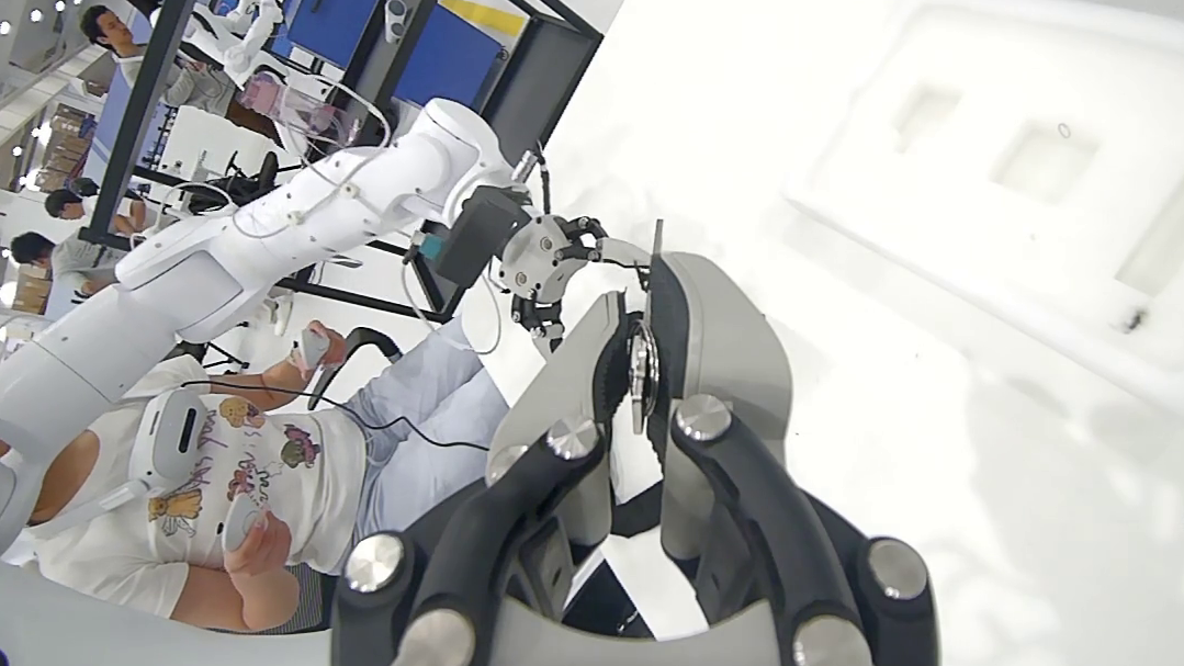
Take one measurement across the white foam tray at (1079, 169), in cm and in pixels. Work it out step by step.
Real span: about 20.7 cm
Edge pixels: (997, 315), (1160, 19)
Span in pixels = sqrt((1160 - 997)^2 + (315 - 19)^2) = 338 px
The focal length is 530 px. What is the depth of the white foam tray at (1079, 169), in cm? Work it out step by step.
Distance from the camera = focal length * real span / span in pixels = 530 * 20.7 / 338 = 32.5 cm
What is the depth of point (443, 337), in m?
0.977
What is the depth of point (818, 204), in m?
0.425
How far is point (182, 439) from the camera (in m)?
0.735
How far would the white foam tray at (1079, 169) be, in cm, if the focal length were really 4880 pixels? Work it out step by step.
Distance from the camera = focal length * real span / span in pixels = 4880 * 20.7 / 338 = 298.9 cm
